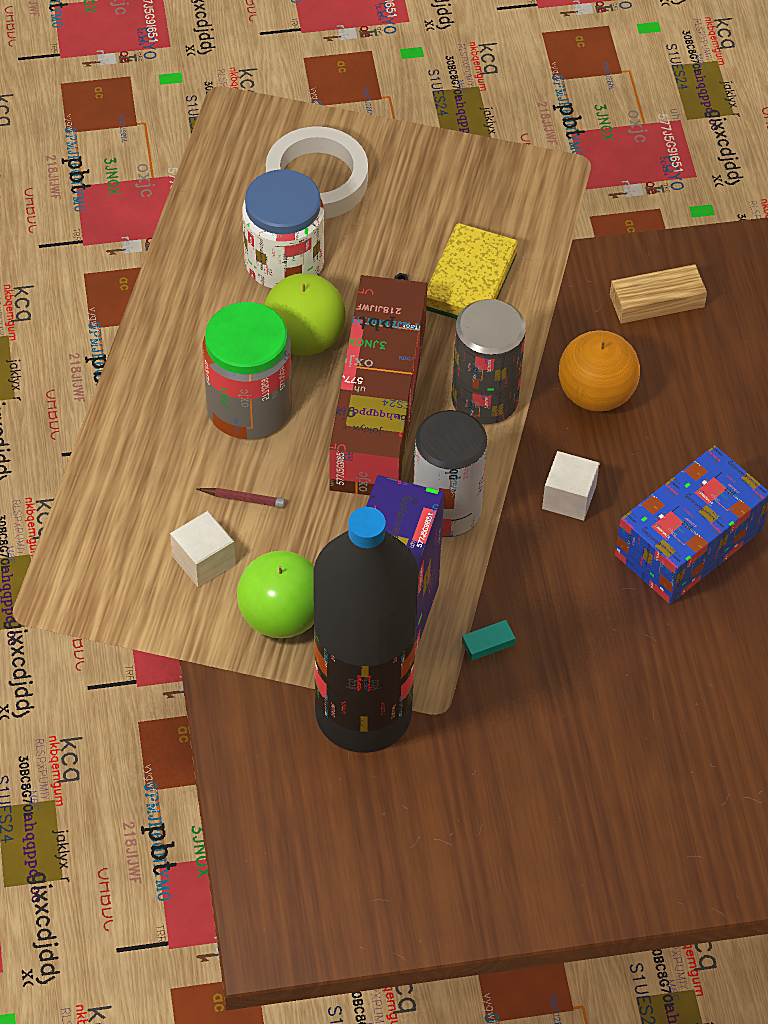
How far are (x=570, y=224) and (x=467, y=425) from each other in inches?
15.01

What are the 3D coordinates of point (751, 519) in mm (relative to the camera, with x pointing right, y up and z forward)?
(344, -7, 2459)

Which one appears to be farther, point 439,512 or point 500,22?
point 500,22

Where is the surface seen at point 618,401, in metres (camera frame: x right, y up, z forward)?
(0.227, 0.107, 2.541)

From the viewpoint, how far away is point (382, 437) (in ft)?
8.103

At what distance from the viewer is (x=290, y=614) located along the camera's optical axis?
2.376 metres

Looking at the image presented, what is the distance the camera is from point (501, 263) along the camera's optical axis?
8.682 feet

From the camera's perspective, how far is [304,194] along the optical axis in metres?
2.591

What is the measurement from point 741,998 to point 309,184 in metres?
1.069

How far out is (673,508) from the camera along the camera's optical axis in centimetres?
243.8

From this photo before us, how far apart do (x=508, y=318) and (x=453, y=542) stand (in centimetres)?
21.8

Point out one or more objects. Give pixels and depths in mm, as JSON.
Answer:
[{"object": "block", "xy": [570, 485], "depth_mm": 2478}]

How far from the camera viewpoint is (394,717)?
7.640ft

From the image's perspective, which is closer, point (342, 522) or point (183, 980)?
point (342, 522)

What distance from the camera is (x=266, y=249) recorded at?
102.31 inches

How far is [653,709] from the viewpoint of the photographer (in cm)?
239.4

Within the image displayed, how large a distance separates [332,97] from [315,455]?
1.298 m
